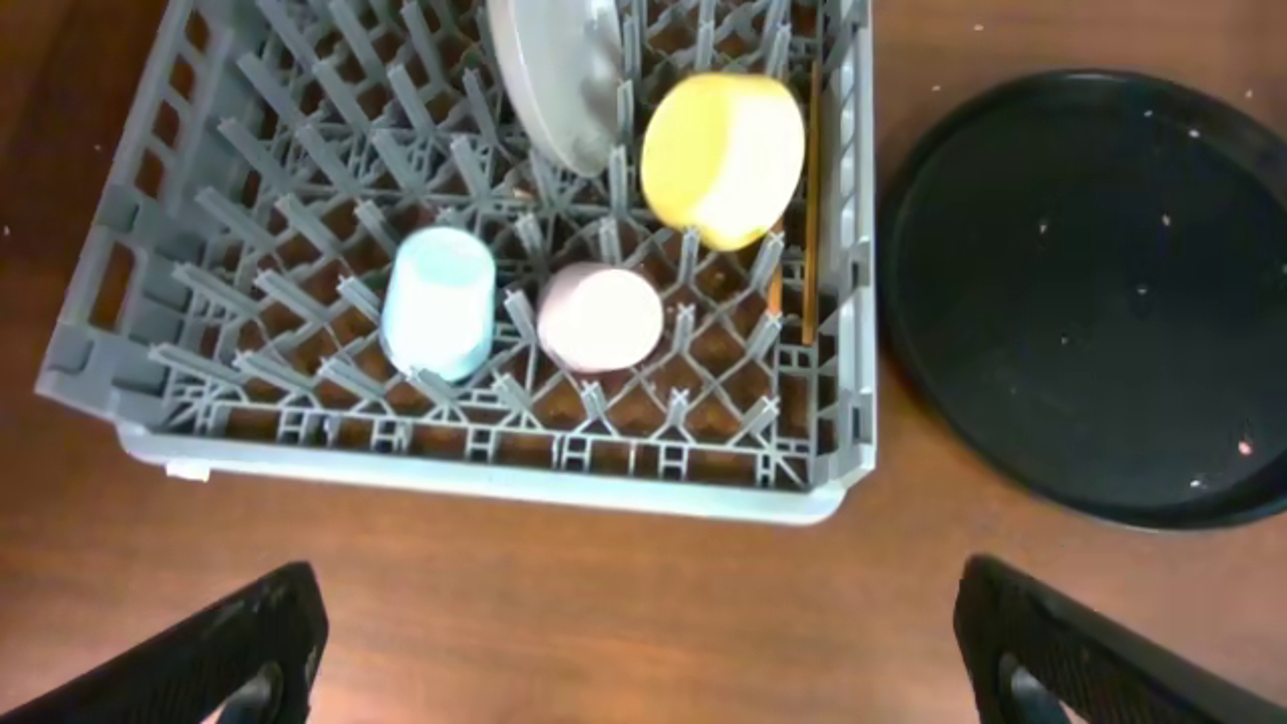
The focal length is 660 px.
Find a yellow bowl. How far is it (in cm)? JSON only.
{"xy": [722, 153], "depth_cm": 38.4}
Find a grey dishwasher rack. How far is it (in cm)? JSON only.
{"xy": [505, 473], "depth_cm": 42.6}
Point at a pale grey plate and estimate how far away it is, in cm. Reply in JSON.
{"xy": [566, 71], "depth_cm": 41.5}
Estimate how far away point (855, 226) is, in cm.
41.4
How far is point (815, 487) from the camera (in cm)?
42.8
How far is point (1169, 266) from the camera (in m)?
0.496
